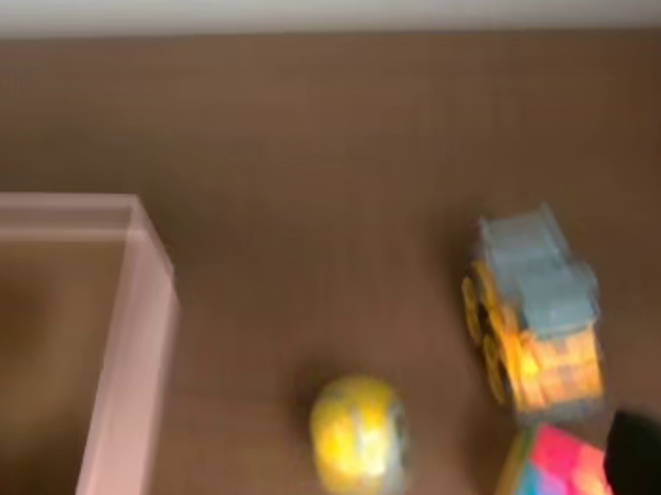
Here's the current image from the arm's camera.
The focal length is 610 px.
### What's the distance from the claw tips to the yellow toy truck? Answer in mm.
306 millimetres

